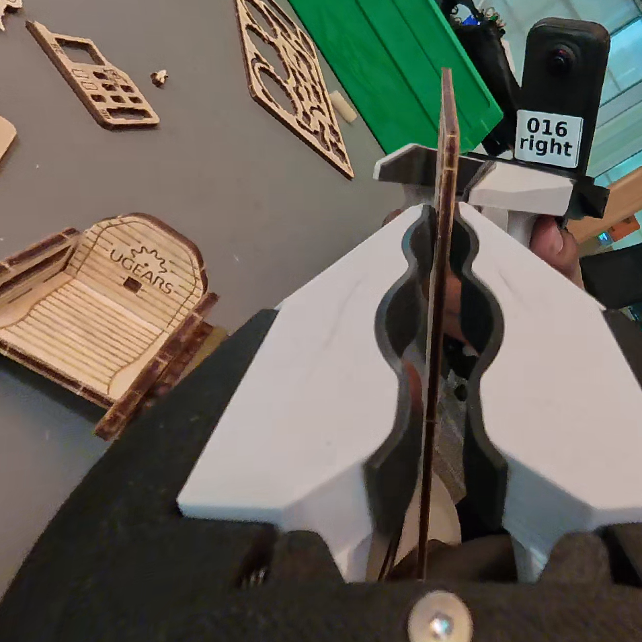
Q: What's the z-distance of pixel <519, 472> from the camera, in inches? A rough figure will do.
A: It's about 3 in away.
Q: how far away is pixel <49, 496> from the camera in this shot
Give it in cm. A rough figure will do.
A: Depth: 13 cm.
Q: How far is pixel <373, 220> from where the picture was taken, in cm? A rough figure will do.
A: 36 cm or so.
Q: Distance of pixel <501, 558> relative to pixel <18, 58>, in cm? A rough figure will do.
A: 27 cm
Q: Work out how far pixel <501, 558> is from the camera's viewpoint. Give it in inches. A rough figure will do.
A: Its depth is about 10 in.
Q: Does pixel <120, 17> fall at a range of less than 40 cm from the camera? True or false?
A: true
